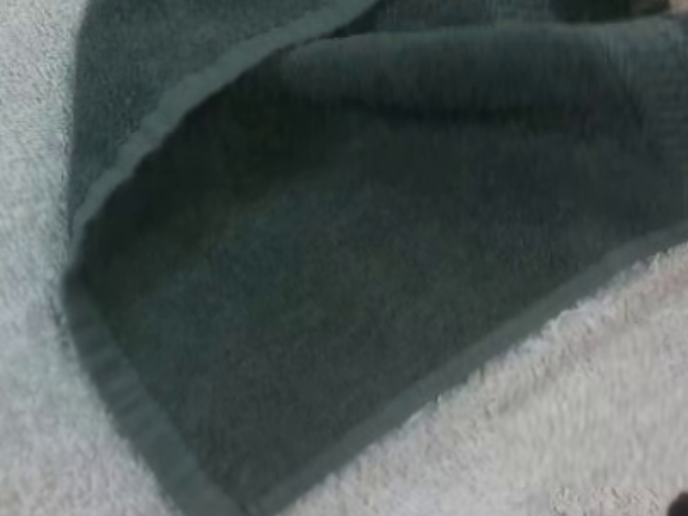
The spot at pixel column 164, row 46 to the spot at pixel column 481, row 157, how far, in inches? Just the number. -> 4.0
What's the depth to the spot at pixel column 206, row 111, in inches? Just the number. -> 11.8
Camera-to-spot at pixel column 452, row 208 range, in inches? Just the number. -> 12.5
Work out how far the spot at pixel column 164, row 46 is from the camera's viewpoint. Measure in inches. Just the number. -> 12.1
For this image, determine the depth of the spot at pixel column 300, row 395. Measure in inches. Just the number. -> 11.6
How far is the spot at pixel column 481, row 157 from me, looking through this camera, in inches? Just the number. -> 12.5
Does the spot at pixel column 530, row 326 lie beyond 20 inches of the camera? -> nope
